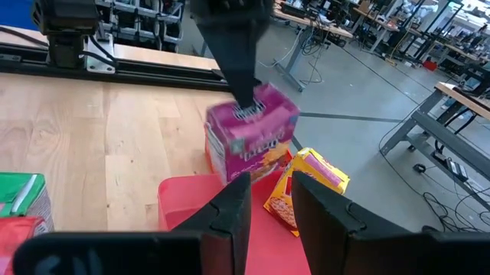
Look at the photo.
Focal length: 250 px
What lateral and vertical jog brings the TCP onto the line toward the red basket located at column 186, row 192 (cm)? Round it. Just the number. Use signs: + is left and up. [+9, -13]
would 20 centimeters of forward travel leave the gripper short of the purple box located at column 249, row 134 no
If we only count the gripper's forward direction, how far is the red basket located at column 186, row 192 from the fingertips (cm)? Round it. Just the number. 20
